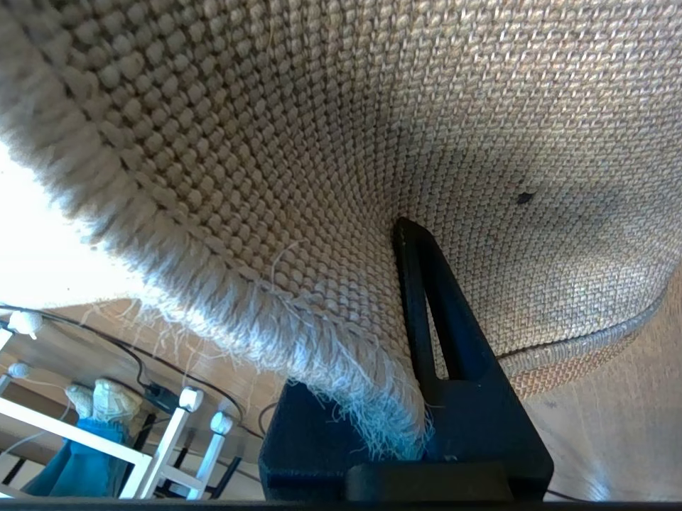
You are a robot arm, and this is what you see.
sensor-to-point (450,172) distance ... 13.0 centimetres.
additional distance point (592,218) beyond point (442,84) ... 3.1 centimetres.
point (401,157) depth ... 12.4 centimetres.
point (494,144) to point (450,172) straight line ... 1.4 centimetres.
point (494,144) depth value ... 12.4 centimetres.
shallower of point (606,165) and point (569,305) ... Point (606,165).
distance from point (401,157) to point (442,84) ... 2.1 centimetres.
